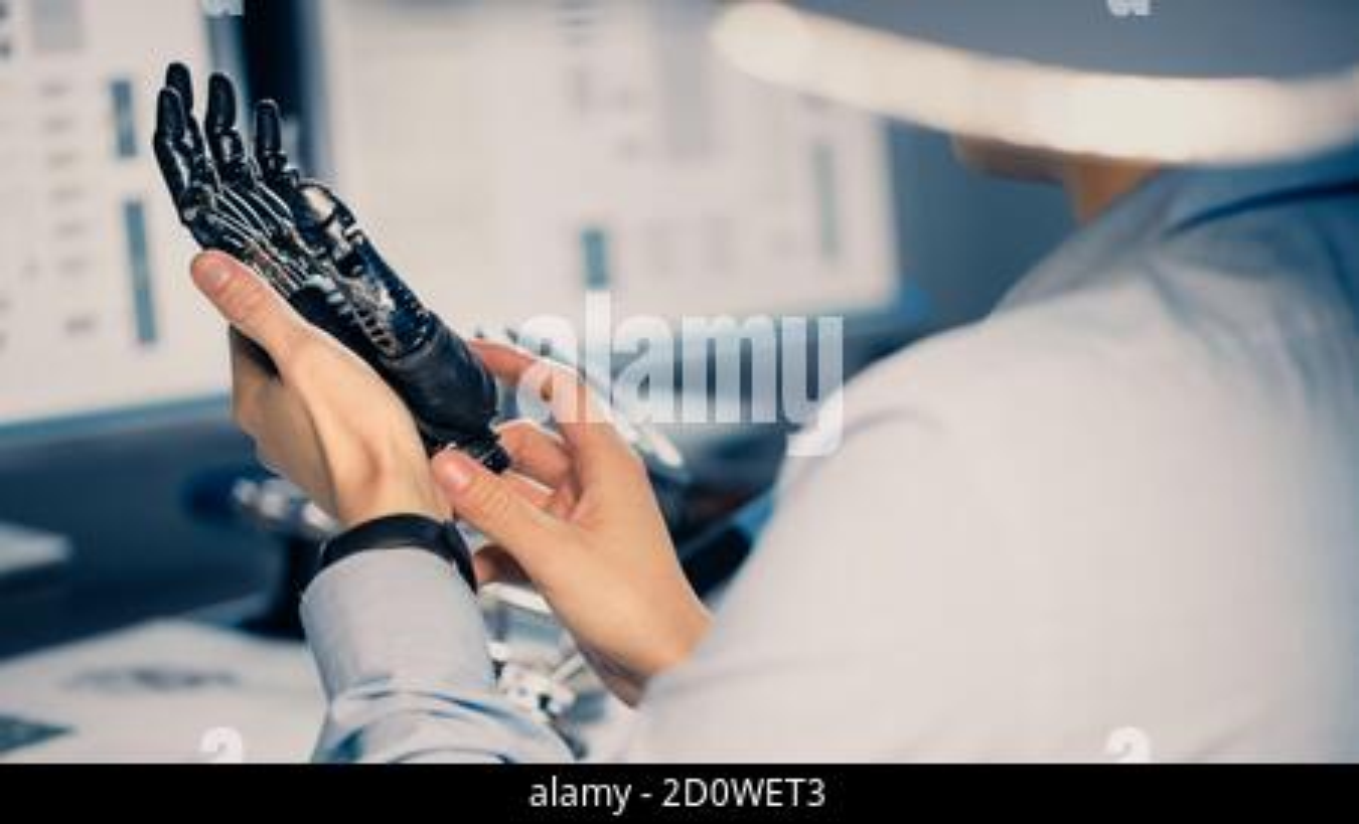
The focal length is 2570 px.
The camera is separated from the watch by 114.6 cm.
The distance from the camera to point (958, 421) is 98.5 cm.
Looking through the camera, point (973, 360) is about 100.2 cm away.
